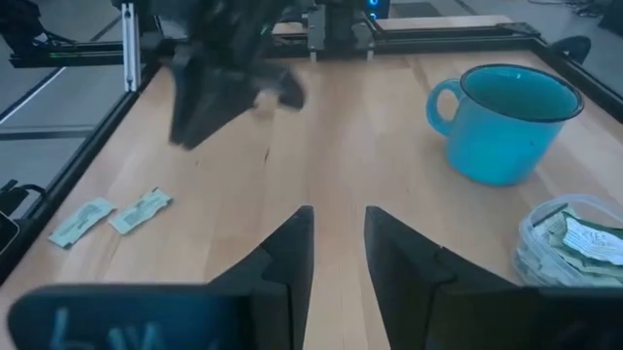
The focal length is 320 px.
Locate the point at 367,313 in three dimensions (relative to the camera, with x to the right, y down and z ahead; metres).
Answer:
(0.048, 0.113, 0.258)

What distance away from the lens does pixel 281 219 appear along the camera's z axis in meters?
0.331

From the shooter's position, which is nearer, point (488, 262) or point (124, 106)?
point (488, 262)

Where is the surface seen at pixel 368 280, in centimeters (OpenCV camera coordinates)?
(5.2, 9.3, 27.8)

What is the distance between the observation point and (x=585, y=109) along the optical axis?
1.487 feet

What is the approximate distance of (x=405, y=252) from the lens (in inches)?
2.85

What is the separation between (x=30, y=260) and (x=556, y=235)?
468 mm

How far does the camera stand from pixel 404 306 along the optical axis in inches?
2.91

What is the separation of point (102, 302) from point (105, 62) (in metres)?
0.710

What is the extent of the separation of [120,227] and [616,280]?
428 millimetres

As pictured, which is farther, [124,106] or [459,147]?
[124,106]

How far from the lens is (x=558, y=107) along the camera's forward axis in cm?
31.6

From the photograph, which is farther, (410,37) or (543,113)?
(410,37)

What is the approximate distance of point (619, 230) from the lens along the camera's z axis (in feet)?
0.792

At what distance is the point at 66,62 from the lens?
1.947 feet

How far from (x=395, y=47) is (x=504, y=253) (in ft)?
1.479

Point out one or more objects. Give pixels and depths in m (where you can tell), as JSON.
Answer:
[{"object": "clear cup", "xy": [570, 242]}, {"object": "teal mug", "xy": [511, 122], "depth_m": 0.292}]

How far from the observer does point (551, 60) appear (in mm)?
555
